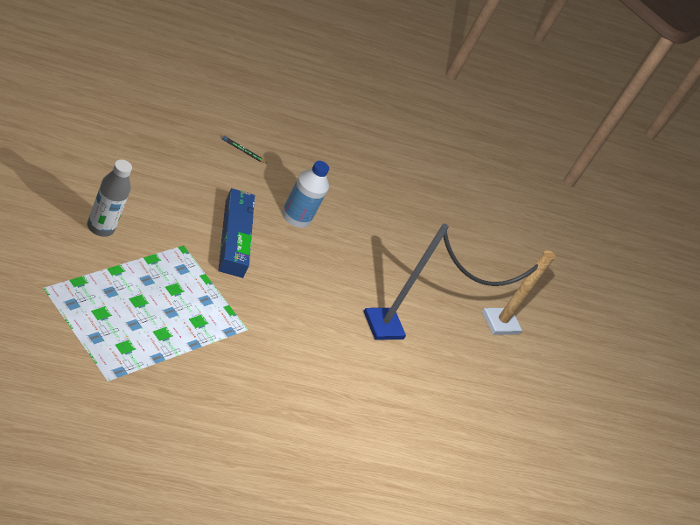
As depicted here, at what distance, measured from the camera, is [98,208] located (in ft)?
7.83

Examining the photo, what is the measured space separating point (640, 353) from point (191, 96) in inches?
41.49

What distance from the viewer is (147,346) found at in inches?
90.45

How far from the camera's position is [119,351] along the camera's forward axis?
7.438 ft

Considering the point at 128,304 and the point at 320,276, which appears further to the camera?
the point at 320,276

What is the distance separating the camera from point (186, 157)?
8.697 ft

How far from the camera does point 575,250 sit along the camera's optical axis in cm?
292.1

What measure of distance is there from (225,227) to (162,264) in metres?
0.16

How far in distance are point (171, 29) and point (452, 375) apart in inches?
38.68

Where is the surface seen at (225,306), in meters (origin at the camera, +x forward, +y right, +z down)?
(2.425, -0.222, 0.079)

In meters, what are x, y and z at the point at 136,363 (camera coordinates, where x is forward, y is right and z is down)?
(2.263, -0.355, 0.168)

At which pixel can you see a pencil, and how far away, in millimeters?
[243, 149], 2718 millimeters

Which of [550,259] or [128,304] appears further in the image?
[550,259]

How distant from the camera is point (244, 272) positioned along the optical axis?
2478 millimetres

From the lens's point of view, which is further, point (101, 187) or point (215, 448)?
point (101, 187)

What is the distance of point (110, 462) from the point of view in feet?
6.94

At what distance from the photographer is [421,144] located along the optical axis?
9.726ft

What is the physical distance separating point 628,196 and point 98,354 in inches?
55.61
